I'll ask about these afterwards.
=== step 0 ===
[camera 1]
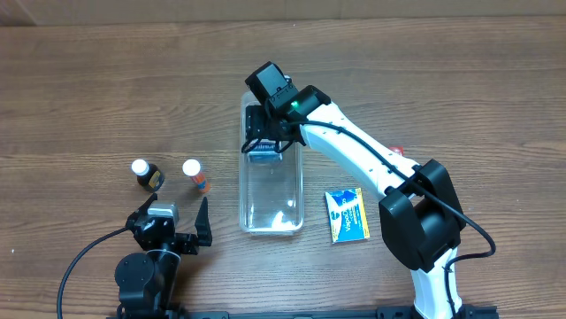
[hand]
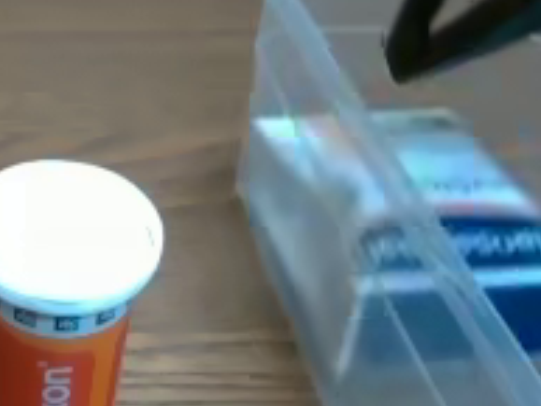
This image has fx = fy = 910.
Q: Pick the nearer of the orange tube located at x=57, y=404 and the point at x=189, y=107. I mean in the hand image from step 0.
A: The orange tube located at x=57, y=404
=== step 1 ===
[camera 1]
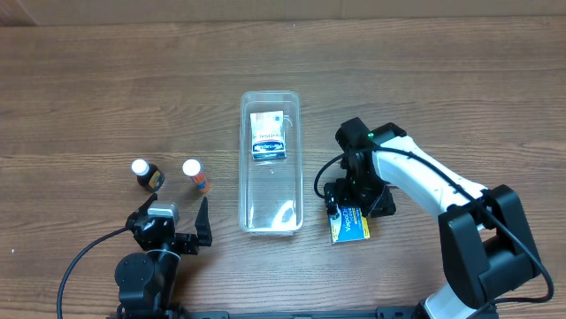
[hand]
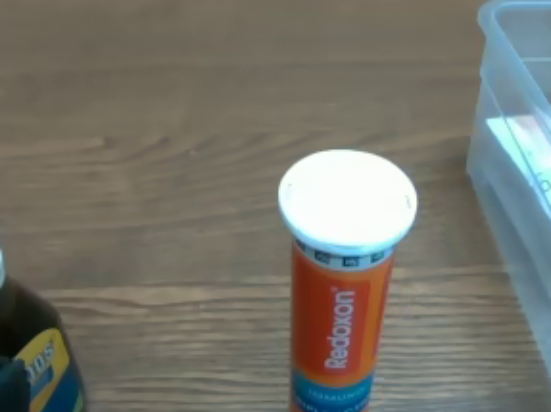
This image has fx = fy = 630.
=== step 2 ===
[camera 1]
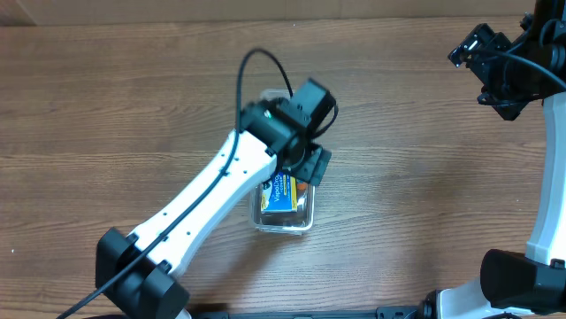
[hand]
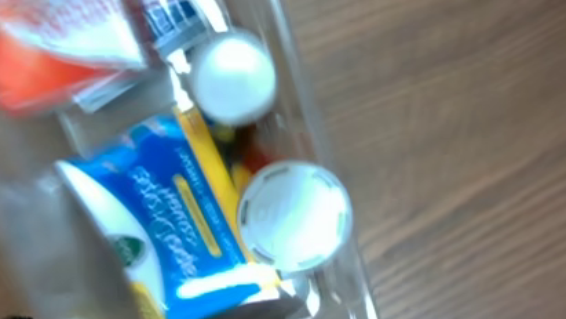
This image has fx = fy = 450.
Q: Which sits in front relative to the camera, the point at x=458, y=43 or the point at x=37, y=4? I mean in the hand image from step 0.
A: The point at x=458, y=43
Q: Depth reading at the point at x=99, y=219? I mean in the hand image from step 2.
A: 22.3 cm
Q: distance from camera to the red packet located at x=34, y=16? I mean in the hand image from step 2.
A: 16.9 cm
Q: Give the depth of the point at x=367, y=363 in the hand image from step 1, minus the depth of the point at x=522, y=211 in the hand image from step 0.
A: -15.1 cm
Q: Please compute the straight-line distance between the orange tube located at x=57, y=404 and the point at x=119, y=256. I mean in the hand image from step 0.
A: 3.0 cm
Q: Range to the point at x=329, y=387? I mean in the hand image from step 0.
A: 30.1 cm
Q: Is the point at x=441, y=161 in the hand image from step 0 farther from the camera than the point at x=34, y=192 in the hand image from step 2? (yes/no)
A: Yes
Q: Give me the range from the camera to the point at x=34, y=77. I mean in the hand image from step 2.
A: 17.4 cm
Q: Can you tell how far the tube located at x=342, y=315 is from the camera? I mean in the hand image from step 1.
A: 15.5 cm
